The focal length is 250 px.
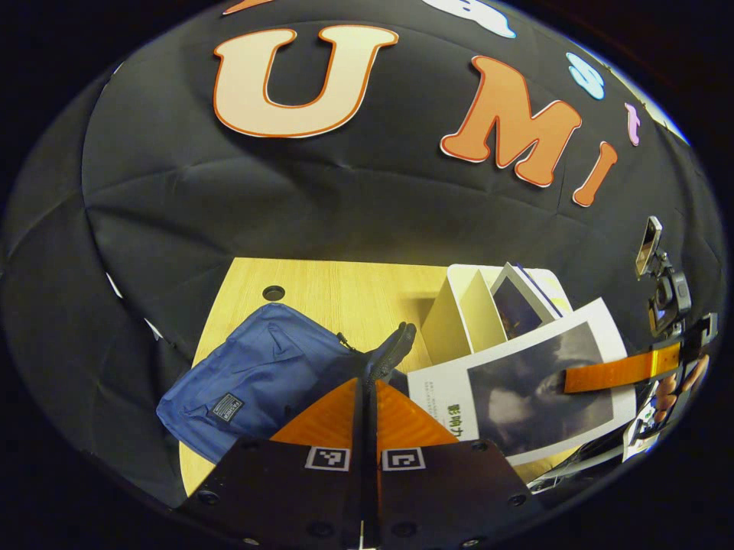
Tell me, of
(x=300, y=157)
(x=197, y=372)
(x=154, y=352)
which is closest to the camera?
(x=197, y=372)

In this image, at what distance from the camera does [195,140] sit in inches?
12.66

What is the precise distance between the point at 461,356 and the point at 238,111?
0.64 metres

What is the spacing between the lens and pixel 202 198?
44.0 cm

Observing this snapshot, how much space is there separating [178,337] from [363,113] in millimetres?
963

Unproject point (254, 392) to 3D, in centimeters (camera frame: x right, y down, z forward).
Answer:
(-15.1, 18.0, 27.1)

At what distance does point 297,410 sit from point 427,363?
30.7 centimetres

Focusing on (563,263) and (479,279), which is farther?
(563,263)

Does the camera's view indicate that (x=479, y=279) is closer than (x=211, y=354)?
No

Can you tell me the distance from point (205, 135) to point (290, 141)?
180mm

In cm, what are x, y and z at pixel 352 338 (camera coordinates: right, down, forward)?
(-3.1, 15.2, 50.5)

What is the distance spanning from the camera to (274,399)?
0.898 feet

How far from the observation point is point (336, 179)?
479 mm

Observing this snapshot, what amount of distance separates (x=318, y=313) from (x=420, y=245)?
0.35m

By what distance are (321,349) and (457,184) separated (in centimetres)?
48.8

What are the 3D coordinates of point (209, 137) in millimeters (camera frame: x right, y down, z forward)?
(-302, -312, 331)

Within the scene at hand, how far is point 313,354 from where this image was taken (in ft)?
1.13

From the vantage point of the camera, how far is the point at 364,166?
459mm

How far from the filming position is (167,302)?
1.920ft

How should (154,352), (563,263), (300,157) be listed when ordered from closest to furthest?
(300,157), (154,352), (563,263)

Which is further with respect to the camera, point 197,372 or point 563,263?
point 563,263

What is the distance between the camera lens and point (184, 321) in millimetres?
652

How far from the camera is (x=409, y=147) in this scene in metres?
0.43
